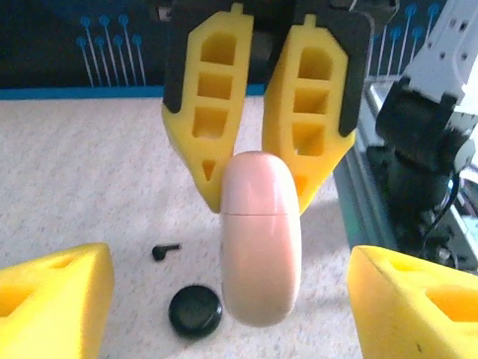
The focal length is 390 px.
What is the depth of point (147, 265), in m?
0.407
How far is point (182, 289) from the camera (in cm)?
35.9
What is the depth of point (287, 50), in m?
0.122
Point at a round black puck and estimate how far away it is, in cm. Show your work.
Position in the image: (195, 307)
Opposite edges: (196, 285), (196, 337)
Size in the image = 337 - 285 = 52 px
Actual size: about 4.4 cm
Distance from the camera = focal length * actual size / size in the image = 390 * 4.4 / 52 = 33.0 cm
